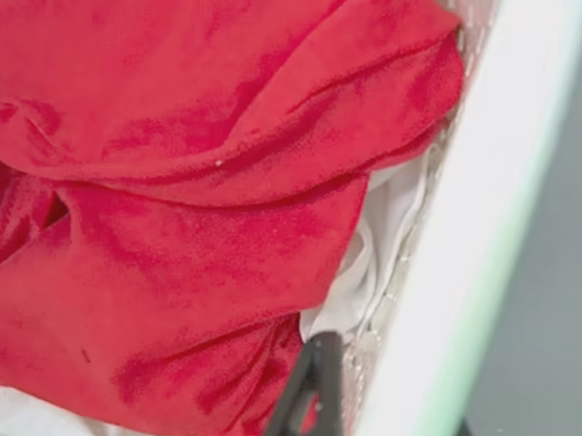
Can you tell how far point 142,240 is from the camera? About 19.7 cm.
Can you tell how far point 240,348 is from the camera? About 19.8 cm.
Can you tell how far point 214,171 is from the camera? About 19.0 cm.
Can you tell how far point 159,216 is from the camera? About 19.7 cm.
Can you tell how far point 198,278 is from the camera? About 19.5 cm.
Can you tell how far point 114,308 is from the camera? About 19.3 cm.
